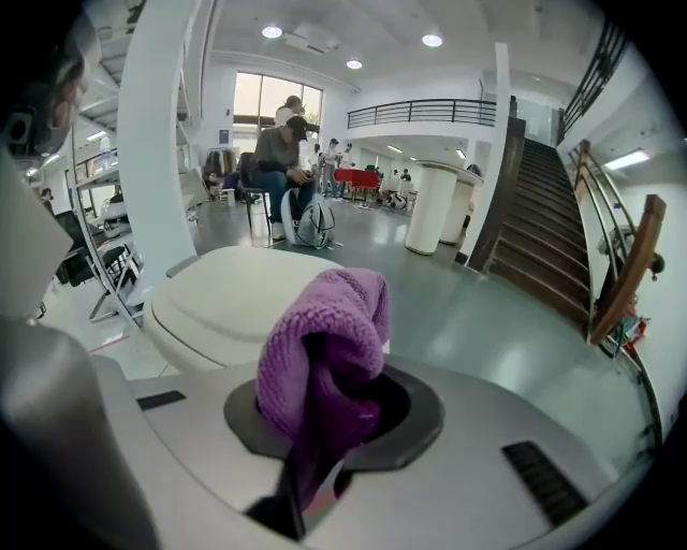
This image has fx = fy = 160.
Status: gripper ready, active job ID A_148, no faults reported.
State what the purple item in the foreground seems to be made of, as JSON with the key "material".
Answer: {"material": "fabric"}
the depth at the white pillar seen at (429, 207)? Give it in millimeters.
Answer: around 1179 millimetres
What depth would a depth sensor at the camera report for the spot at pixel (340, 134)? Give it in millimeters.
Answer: around 5629 millimetres
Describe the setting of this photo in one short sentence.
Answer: It is a large indoor hall with white walls, a smooth shiny floor and an upper balcony.
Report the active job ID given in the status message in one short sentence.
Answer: The active job ID is A_148.
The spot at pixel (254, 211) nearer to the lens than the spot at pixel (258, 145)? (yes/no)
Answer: no
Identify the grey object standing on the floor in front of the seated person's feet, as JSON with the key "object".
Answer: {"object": "backpack"}
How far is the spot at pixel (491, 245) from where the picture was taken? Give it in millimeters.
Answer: around 1064 millimetres
